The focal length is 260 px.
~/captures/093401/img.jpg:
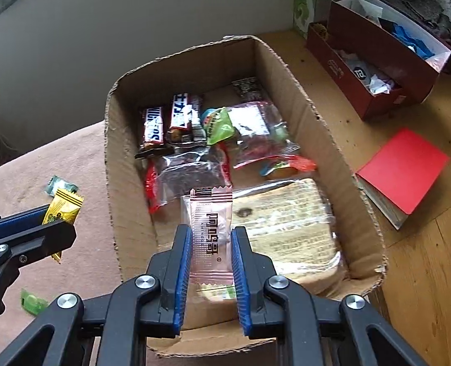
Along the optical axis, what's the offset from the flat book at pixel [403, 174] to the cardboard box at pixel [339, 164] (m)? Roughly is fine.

-0.26 m

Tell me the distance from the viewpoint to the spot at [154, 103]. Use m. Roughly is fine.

0.28 m

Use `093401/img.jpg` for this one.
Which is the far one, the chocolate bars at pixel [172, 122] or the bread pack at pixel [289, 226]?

The chocolate bars

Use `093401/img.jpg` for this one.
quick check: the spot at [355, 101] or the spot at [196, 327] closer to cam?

The spot at [196, 327]

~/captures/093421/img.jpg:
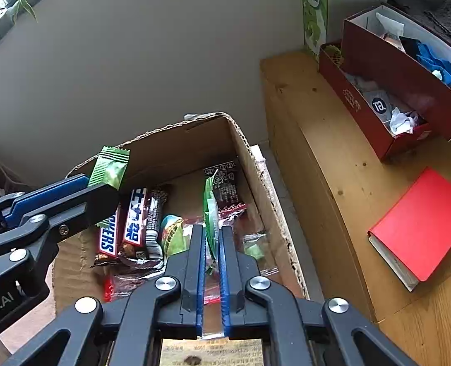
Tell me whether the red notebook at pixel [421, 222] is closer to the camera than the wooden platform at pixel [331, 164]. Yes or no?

Yes

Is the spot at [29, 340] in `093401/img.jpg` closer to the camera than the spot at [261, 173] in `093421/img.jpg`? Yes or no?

Yes

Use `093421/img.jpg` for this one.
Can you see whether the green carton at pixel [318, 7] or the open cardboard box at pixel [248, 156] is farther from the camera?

The green carton

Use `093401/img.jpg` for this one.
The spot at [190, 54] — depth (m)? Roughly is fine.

0.24 m

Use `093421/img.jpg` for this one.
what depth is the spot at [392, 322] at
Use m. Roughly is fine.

0.33 m

